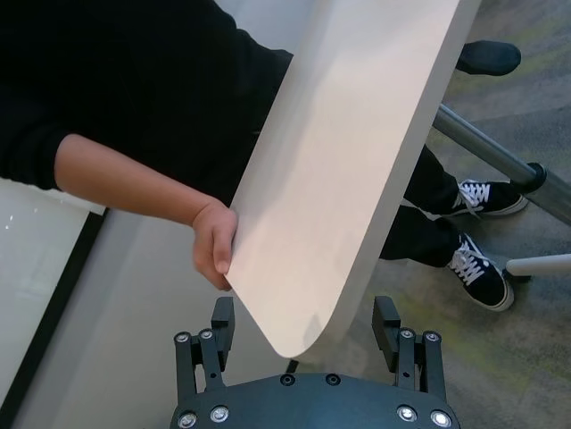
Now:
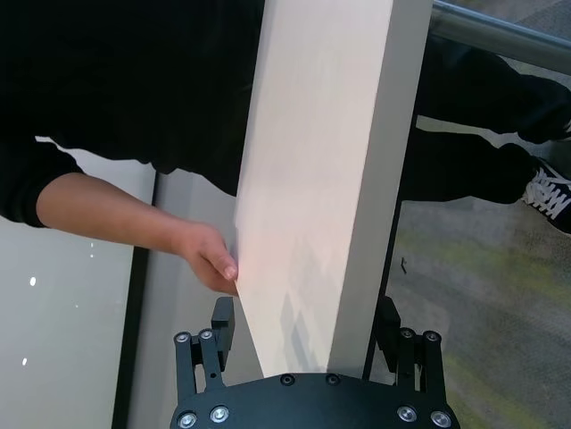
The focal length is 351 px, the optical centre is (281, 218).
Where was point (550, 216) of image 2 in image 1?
[466, 283]
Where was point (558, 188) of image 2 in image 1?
[475, 260]
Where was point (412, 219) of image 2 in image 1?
hidden
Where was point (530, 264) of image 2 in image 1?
[443, 320]
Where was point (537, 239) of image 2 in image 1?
[452, 300]
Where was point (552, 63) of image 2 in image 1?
[491, 160]
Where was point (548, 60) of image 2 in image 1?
[489, 157]
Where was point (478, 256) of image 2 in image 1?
[403, 306]
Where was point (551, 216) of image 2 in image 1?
[466, 283]
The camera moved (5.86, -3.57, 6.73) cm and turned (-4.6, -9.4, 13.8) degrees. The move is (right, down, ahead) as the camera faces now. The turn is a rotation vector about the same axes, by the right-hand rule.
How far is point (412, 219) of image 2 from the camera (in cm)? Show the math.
Same point in image 1: hidden, so can't triangulate
Depth by eye ≈ 140.0 cm
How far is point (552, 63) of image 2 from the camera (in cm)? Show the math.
Same point in image 1: (491, 160)
Lens distortion: small
Corrected for the turn = (491, 160) rotated by (4.6, 9.4, -13.8) degrees = (557, 58)
Shift in x = 557 - 552 = 5 px, too small to triangulate
Depth by eye ≈ 35.0 cm
